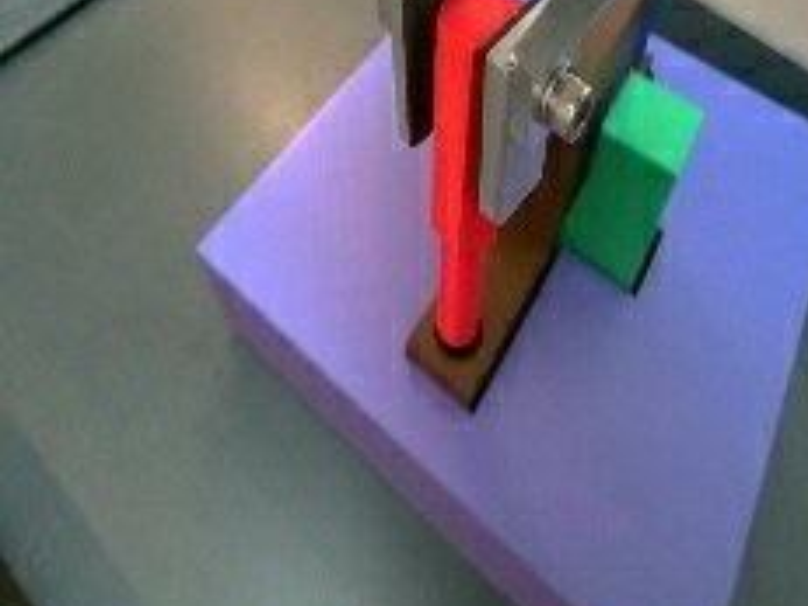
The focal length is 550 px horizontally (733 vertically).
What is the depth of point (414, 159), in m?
0.27
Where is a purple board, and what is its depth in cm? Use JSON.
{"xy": [606, 478], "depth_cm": 20.1}
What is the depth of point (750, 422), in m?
0.21
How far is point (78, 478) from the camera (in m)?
0.25
